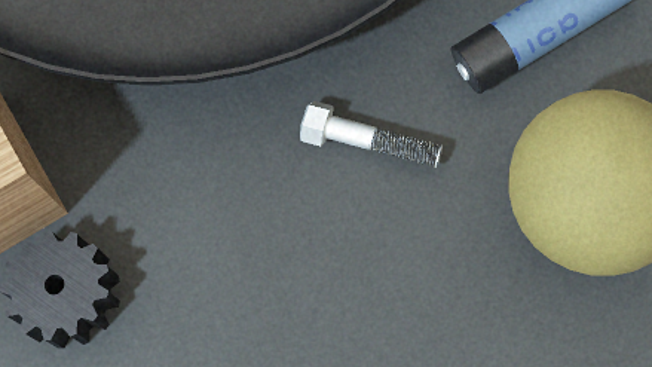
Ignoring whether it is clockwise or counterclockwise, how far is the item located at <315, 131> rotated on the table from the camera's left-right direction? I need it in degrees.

17

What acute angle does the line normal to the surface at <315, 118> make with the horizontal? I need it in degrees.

90

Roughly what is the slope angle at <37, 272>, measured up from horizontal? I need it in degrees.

1

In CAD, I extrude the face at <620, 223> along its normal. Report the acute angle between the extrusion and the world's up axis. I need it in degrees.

39

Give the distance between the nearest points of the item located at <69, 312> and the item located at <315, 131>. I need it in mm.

73

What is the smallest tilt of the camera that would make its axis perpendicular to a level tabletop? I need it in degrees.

15

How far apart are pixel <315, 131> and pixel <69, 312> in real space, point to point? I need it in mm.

96

